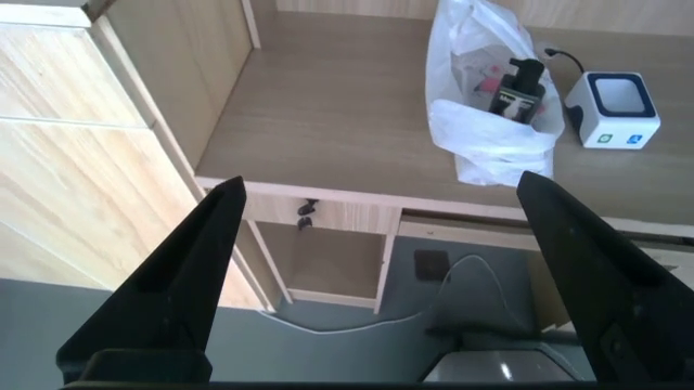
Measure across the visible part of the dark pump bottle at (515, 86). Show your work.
Real span: about 5.9 cm
Endpoints: (501, 81), (541, 97)
Apparent span = sqrt((541 - 501)^2 + (97 - 81)^2) = 43 px
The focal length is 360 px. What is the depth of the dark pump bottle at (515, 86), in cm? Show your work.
Depth = focal length * real span / apparent span = 360 * 5.9 / 43 = 49.4 cm
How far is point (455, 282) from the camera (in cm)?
119.5
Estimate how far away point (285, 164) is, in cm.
55.5
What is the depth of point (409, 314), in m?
1.141
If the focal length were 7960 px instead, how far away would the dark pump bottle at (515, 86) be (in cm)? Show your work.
Depth = focal length * real span / apparent span = 7960 * 5.9 / 43 = 1092.2 cm
